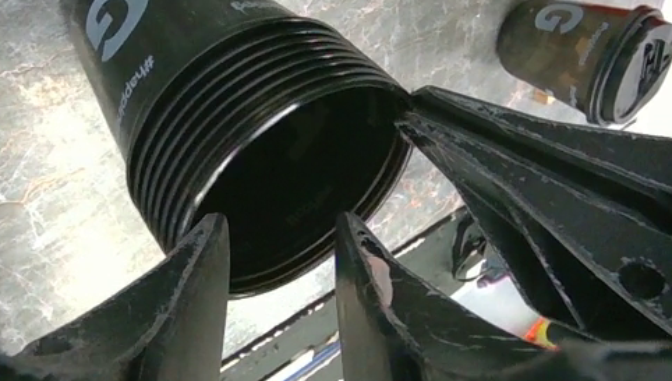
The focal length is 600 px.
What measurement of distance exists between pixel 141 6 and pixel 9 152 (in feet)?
0.322

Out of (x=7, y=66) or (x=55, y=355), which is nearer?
(x=55, y=355)

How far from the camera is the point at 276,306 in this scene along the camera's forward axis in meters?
0.438

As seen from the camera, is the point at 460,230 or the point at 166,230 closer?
the point at 166,230

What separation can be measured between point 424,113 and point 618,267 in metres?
0.066

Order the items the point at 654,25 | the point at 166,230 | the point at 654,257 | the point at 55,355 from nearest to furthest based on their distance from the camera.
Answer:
the point at 55,355, the point at 654,257, the point at 166,230, the point at 654,25

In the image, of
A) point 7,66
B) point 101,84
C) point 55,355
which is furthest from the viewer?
point 7,66

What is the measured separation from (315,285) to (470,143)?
12.20 inches

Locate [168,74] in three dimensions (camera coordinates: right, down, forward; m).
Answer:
(-0.048, -0.033, 0.167)

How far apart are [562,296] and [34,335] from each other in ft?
0.820

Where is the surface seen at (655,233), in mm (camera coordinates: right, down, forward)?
(71, 9, 140)

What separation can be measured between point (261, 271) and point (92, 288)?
14.7 cm

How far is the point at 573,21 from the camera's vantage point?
43.7 cm

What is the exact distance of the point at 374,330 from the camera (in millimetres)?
82

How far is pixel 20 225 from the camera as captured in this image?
0.261 metres

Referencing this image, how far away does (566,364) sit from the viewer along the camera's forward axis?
3.5cm

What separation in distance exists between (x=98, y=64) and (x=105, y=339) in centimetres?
15.1

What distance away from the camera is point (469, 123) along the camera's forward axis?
0.171 meters

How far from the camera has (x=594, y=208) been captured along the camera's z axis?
0.148m

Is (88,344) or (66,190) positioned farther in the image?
(66,190)

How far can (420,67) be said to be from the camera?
0.425 m

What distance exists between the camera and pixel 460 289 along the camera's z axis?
0.669 meters

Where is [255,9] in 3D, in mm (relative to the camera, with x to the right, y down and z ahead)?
(-25, -56, 181)
